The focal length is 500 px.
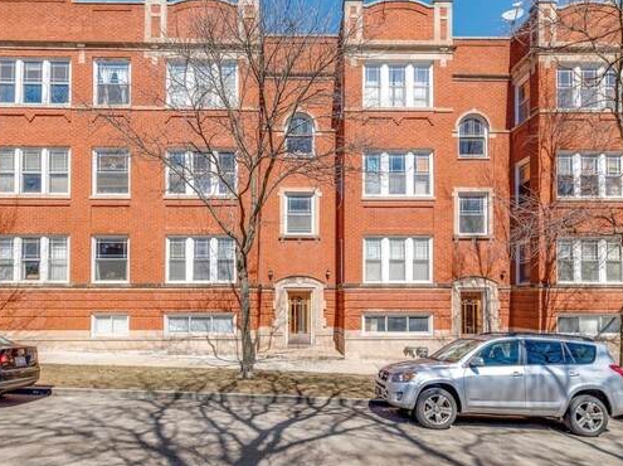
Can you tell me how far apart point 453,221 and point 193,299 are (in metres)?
10.3

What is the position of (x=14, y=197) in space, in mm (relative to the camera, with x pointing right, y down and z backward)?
(-10866, -1314, -17811)

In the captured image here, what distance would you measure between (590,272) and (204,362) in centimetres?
1396

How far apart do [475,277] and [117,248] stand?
13.5 metres

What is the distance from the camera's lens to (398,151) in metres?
18.9

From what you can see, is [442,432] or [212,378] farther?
[212,378]

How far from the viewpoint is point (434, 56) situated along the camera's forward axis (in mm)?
18898

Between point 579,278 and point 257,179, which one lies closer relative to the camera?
point 257,179

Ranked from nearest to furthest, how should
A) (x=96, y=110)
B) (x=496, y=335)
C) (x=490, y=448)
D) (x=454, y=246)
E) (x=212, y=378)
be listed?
(x=490, y=448), (x=496, y=335), (x=212, y=378), (x=96, y=110), (x=454, y=246)

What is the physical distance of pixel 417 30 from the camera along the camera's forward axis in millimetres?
18915

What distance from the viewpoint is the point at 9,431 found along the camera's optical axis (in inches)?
293

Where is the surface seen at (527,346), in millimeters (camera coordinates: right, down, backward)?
(3827, 2013, -9008)

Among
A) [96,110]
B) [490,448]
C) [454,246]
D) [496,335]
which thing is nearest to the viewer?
[490,448]

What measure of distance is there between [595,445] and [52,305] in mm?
16892

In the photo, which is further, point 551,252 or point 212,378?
point 551,252

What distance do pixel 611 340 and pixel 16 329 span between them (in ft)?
69.7

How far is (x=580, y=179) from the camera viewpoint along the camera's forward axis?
1802cm

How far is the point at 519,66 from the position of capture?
1958cm

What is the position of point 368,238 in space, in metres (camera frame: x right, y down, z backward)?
(2.11, 0.20, -18.72)

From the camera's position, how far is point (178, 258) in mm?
18428

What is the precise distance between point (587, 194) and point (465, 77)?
21.3 feet

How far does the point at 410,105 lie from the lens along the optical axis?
19019mm

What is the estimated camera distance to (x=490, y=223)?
1950 centimetres
